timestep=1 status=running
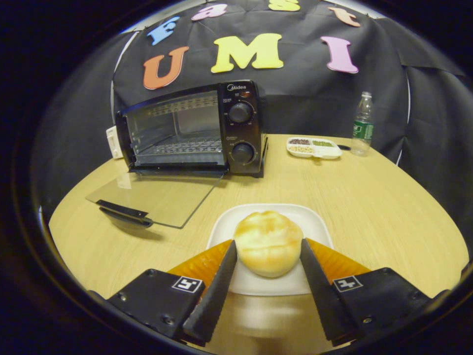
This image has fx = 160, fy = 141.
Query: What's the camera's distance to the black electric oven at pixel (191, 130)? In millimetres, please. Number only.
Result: 506
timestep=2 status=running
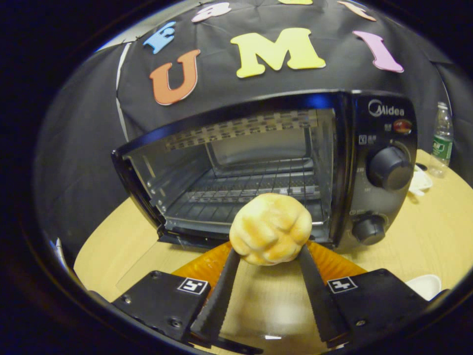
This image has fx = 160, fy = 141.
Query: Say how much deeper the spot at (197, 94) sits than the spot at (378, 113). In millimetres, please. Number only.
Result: 559
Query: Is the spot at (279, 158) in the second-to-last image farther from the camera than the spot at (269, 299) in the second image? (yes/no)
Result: yes
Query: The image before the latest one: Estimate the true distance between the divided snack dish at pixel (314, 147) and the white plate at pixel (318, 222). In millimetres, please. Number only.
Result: 289
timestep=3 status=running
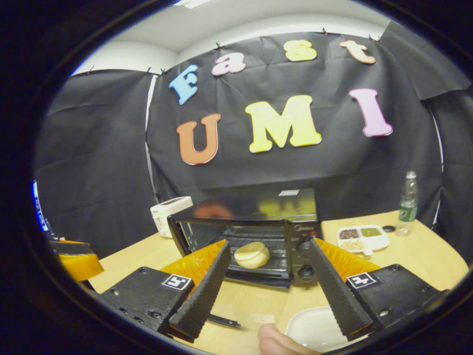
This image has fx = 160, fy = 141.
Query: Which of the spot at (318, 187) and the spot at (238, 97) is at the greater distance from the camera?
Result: spot at (238, 97)
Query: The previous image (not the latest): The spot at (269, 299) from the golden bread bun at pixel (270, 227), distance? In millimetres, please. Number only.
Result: 117
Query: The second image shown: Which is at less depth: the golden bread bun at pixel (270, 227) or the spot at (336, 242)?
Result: golden bread bun at pixel (270, 227)
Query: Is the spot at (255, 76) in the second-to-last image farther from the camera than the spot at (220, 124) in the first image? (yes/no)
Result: yes
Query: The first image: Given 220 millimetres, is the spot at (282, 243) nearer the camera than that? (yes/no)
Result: yes
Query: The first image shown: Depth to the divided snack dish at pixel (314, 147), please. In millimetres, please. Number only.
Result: 390
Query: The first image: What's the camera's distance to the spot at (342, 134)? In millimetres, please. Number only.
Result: 596
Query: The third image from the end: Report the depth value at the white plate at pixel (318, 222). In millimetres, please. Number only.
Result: 175
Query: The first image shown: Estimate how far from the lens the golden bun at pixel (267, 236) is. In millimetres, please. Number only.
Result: 130
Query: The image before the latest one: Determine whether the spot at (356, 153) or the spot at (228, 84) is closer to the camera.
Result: spot at (356, 153)
